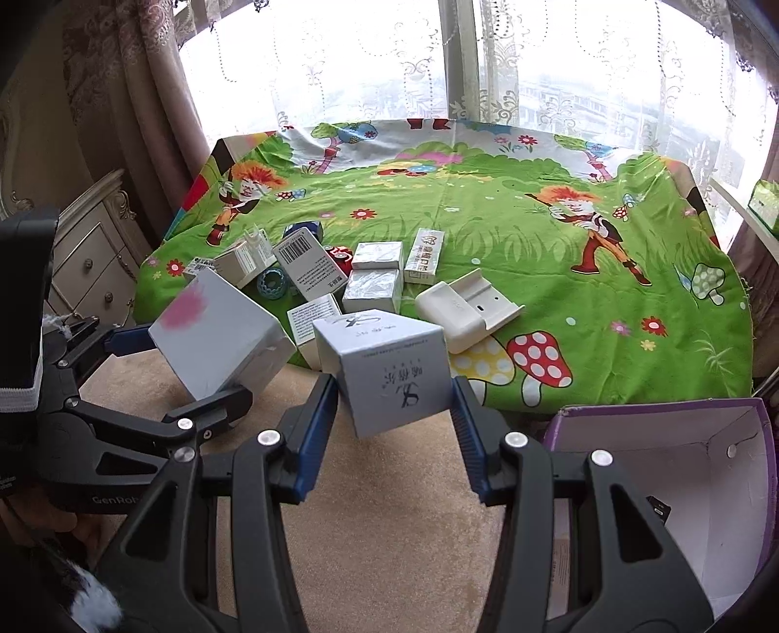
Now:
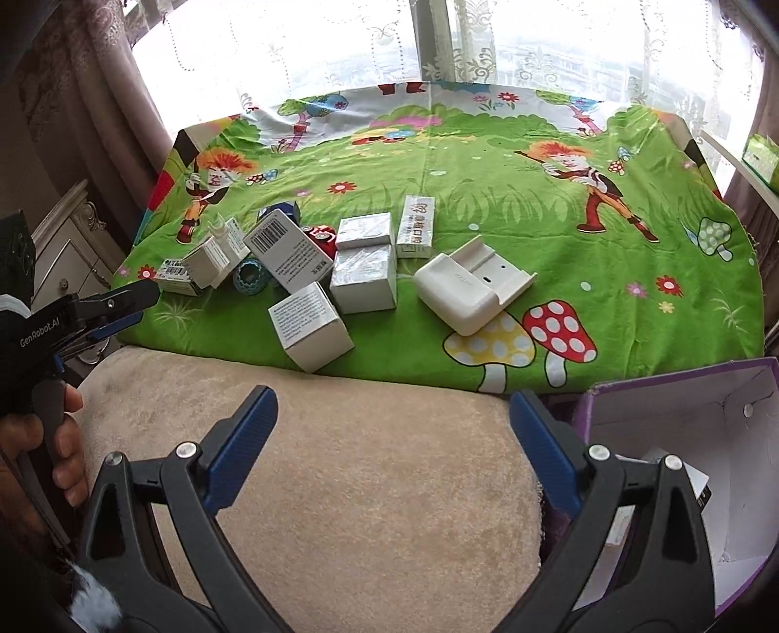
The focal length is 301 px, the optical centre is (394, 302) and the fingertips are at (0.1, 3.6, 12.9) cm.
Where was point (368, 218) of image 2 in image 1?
[383, 245]
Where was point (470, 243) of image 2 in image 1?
[468, 275]
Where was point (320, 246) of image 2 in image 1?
[338, 264]
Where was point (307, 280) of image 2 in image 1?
[323, 291]
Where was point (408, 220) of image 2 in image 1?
[417, 250]
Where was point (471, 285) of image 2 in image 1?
[464, 311]
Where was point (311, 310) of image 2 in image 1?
[323, 316]
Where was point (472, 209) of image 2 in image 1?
[477, 245]
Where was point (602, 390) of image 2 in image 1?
[571, 412]
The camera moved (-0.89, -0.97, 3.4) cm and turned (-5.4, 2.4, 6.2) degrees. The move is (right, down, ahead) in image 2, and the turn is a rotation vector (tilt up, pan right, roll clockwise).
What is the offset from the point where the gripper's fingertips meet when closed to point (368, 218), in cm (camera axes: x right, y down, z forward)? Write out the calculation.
In image 1: (383, 245)
Lens distortion: small
With the camera's turn undone = (383, 245) rotated by (5.4, -2.4, -6.2) degrees = (362, 217)
Parallax in x = 362 - 368 = -6 px, too small to triangulate
Depth by eye ≈ 24.6 cm
Right of the camera ≈ -2.2 cm
Down from the camera ≈ -7.1 cm
Offset = (right, down, depth) - fingertips = (-2.2, -7.1, 24.6) - (0.1, 3.6, 12.9) = (-2.3, -10.7, 11.7) cm
Would the fingertips close on that exact spot? no
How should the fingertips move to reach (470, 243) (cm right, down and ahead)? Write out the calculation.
In image 1: (468, 275)
Lens distortion: small
With the camera's turn undone = (468, 275) rotated by (5.4, -2.4, -6.2) degrees = (451, 239)
Parallax in x = 451 - 470 = -19 px
Pixels from centre = 451 - 394 = 57 px
Depth = (focal length · move right - pixels from centre · move ahead) / parallax = (301 · (-0.89) - 57 · 3.4) / (-19) = (-267.89 - 193.8) / (-19) = -461.69 / (-19) = 24.3 cm
Right of the camera ≈ 6.3 cm
Down from the camera ≈ -5.0 cm
Offset = (right, down, depth) - fingertips = (6.3, -5.0, 24.3) - (0.1, 3.6, 12.9) = (6.2, -8.6, 11.4) cm
Would the fingertips close on that exact spot? no
